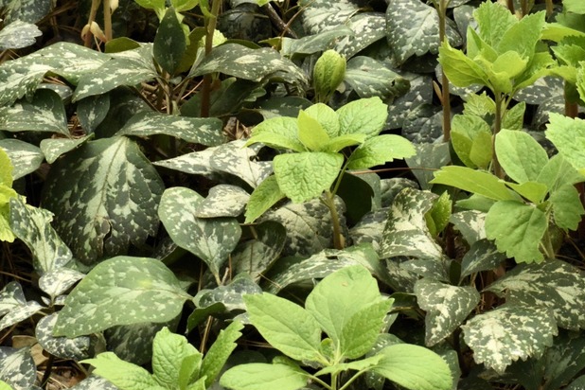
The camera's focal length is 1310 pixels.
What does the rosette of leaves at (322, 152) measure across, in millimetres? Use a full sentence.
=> A gripper closing on the rosette of leaves at (322, 152) needs an opening of about 100 mm.
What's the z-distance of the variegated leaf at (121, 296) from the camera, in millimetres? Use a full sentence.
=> In this image, the depth of the variegated leaf at (121, 296) is roughly 778 mm.
